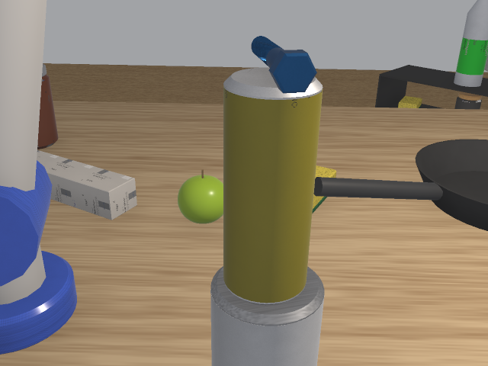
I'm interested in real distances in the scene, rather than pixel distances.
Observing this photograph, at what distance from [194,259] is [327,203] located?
0.211 meters

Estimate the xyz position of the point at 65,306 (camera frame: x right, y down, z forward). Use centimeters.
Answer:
(-15.5, 10.8, 44.0)

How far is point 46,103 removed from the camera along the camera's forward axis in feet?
2.627

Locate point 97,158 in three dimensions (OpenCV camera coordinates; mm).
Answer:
(-230, -39, 791)

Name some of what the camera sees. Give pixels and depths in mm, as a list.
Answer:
- can (268,185): 267 mm

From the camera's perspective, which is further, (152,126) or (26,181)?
(152,126)

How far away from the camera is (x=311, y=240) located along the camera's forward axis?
0.582m

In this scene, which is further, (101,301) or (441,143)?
(441,143)

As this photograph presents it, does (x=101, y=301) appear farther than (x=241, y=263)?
Yes

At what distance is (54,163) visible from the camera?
0.671m

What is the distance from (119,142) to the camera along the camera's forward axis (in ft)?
2.807

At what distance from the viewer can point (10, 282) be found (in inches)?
16.23

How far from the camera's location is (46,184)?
0.444 metres

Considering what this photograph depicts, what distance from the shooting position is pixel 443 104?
4095mm

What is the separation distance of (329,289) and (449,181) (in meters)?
0.326

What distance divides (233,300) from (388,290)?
0.803 feet

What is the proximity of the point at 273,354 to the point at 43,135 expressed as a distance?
2.081ft

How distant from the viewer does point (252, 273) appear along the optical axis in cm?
29.3
